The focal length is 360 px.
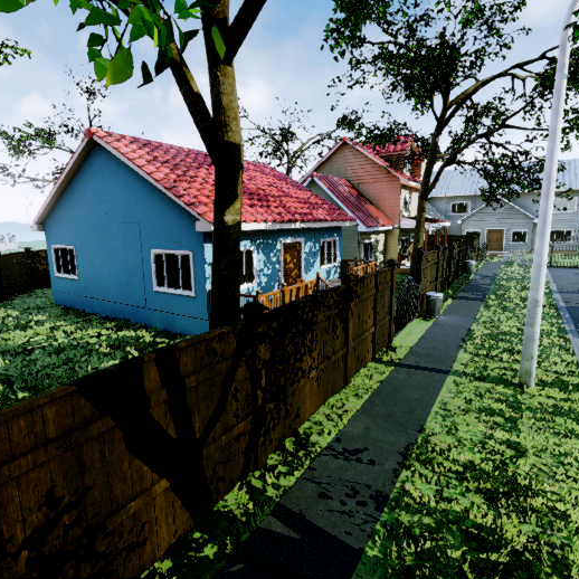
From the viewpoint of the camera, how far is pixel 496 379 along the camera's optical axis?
347 inches

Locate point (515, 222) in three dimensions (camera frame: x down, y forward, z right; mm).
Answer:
(-6503, 35909, 21903)

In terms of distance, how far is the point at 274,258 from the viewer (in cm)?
1369

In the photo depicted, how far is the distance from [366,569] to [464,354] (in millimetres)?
7766

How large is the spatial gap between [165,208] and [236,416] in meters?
8.12

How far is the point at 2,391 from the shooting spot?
25.4 feet

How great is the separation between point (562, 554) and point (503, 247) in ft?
124

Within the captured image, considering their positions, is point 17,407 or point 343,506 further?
point 343,506

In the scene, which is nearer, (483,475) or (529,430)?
(483,475)

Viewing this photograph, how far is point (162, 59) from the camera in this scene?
1.68 m

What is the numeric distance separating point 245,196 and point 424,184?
11.0 m

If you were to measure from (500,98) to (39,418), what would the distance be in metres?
28.0

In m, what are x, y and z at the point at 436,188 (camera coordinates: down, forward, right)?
(-11.84, 42.55, 17.03)

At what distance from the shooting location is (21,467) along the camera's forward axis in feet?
8.81

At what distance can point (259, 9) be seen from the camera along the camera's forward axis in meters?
4.86

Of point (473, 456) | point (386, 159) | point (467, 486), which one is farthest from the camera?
point (386, 159)

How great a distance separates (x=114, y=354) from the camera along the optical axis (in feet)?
32.8

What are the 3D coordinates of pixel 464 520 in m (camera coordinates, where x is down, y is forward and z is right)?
(2.98, 4.78, 2.25)

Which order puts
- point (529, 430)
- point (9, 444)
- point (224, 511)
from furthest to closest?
point (529, 430)
point (224, 511)
point (9, 444)

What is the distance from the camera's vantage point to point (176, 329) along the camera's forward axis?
11.8m

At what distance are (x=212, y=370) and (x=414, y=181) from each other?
2626cm

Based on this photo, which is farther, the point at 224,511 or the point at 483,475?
the point at 483,475

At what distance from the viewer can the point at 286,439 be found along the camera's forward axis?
6.36m
